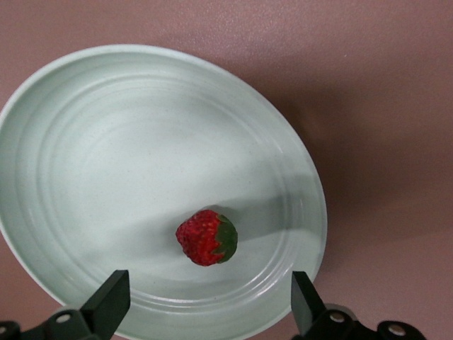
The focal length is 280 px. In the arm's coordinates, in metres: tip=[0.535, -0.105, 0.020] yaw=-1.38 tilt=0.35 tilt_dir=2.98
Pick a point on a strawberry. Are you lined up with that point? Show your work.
Strawberry: at (207, 236)
Spot straight below the gripper: (217, 250)
Offset right in the image: about -0.002 m
Offset up in the image: about 0.029 m
Image right, in the arm's axes = (cos(yaw), sin(yaw)) = (cos(-1.38), sin(-1.38)) = (0.190, -0.982)
Image up, in the arm's axes = (-sin(yaw), cos(yaw)) = (0.982, 0.190)
Move = offset right * image right + offset up * image up = -0.002 * (0.190, -0.982) + 0.029 * (0.982, 0.190) = (0.028, 0.007) m
Target = tip + move = (0.535, -0.105) + (0.028, 0.007) = (0.563, -0.098) m
Distance to move = sqrt(0.028^2 + 0.007^2) = 0.029 m
Lined up (within 0.02 m)? 0.029 >= 0.02, so no
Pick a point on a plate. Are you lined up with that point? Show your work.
Plate: at (124, 138)
Spot straight below the gripper: (217, 250)
Offset right in the image: about -0.053 m
Offset up in the image: about 0.078 m
Image right, in the arm's axes = (cos(yaw), sin(yaw)) = (cos(-1.38), sin(-1.38)) = (0.190, -0.982)
Image up, in the arm's axes = (-sin(yaw), cos(yaw)) = (0.982, 0.190)
Move = offset right * image right + offset up * image up = -0.053 * (0.190, -0.982) + 0.078 * (0.982, 0.190) = (0.067, 0.067) m
Target = tip + move = (0.535, -0.105) + (0.067, 0.067) = (0.602, -0.038) m
Distance to move = sqrt(0.067^2 + 0.067^2) = 0.095 m
Lined up (within 0.02 m)? 0.095 >= 0.02, so no
